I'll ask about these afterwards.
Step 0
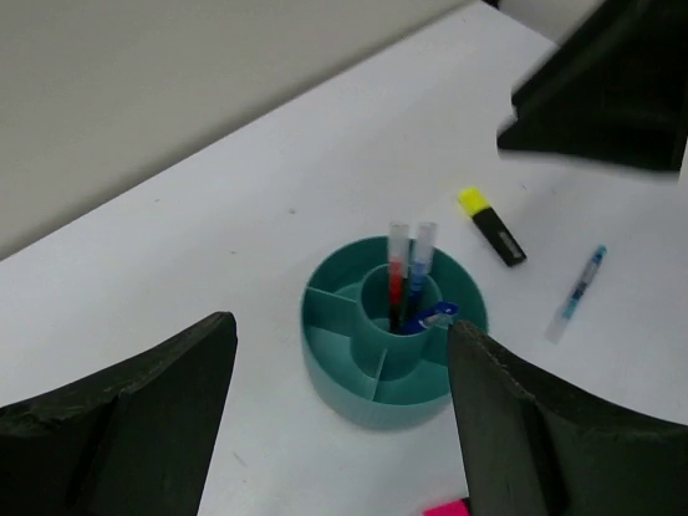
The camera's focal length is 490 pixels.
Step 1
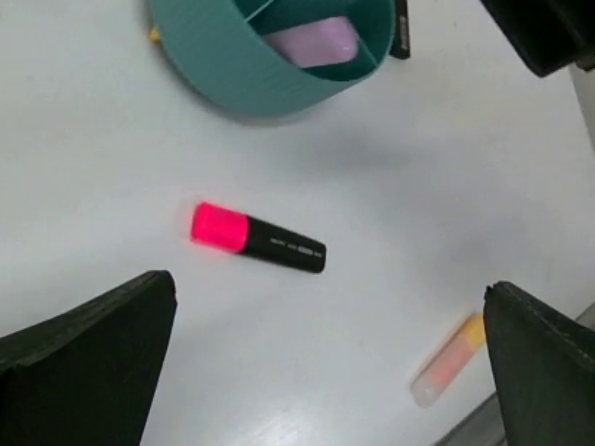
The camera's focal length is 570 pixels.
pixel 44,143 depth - 13.0 inches.
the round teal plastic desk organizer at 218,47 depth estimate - 13.2 inches.
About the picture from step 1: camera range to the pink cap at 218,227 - 14.6 inches.
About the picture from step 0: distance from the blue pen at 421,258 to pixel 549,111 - 6.2 inches.
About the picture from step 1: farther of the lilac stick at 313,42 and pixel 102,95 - Pixel 102,95.
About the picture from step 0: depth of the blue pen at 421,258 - 14.2 inches.
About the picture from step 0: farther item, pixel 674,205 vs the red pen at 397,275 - Pixel 674,205.
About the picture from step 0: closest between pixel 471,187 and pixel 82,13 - Pixel 82,13.
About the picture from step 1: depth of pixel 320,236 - 17.4 inches.
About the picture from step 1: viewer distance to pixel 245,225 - 15.0 inches.
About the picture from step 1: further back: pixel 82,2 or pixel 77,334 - Pixel 82,2.
